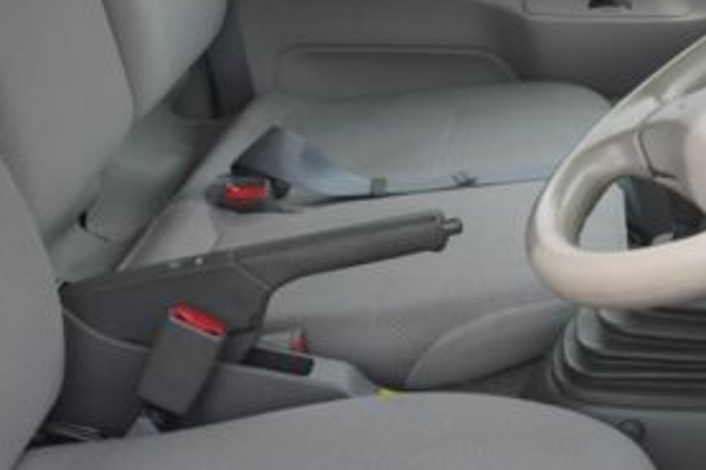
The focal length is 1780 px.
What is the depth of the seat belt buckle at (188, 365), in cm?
128.0
